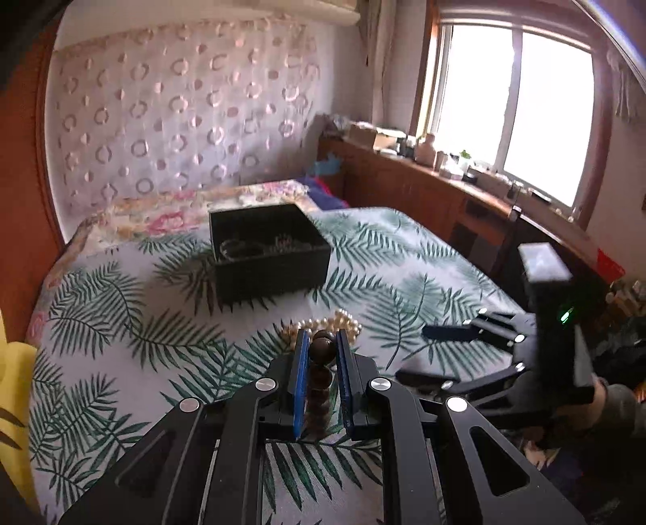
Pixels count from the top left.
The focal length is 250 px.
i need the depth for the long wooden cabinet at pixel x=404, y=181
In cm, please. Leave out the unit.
146.2
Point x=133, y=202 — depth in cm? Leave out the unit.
104.0
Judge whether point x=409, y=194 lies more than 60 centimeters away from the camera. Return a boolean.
True
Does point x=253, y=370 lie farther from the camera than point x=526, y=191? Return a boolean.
False
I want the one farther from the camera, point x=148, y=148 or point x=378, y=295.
point x=148, y=148
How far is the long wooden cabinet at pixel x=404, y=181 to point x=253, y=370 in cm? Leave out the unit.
154.8
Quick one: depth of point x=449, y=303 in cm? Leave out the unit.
30.8
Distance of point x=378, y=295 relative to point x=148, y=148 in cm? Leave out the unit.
202.6
